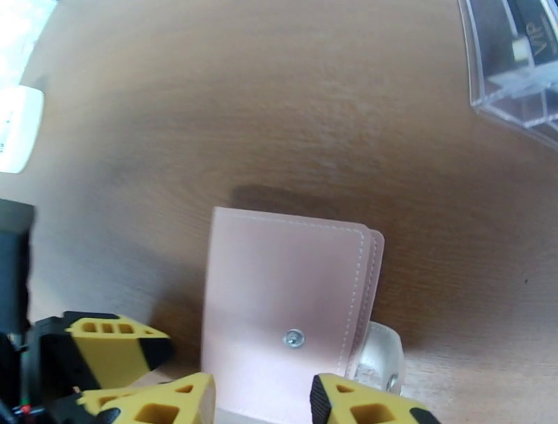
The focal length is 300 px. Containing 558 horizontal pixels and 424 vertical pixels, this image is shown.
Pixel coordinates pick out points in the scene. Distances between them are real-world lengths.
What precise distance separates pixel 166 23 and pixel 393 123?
0.606ft

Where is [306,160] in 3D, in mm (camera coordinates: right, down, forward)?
(15, -34, 138)

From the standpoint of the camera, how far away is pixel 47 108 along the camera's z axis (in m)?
0.237

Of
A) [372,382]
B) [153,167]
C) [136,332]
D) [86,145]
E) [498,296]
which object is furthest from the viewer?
[86,145]

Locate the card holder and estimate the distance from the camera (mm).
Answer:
(286, 293), 127 mm

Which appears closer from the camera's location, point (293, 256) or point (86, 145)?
point (293, 256)

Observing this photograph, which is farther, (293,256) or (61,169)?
(61,169)

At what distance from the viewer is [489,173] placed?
4.24 inches

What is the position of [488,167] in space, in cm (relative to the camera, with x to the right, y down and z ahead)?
(10.1, -3.1, 10.8)

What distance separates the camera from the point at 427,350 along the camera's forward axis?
0.119 meters

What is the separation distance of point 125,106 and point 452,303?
0.239 metres

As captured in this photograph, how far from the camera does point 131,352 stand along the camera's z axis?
0.144 metres

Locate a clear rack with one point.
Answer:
(516, 63)

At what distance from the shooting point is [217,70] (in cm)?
15.4

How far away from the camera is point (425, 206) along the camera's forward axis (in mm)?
120

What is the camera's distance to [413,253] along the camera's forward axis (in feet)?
0.400

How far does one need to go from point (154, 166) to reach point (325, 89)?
0.365 ft

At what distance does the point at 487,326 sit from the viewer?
0.355 ft

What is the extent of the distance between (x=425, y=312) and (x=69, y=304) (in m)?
0.275
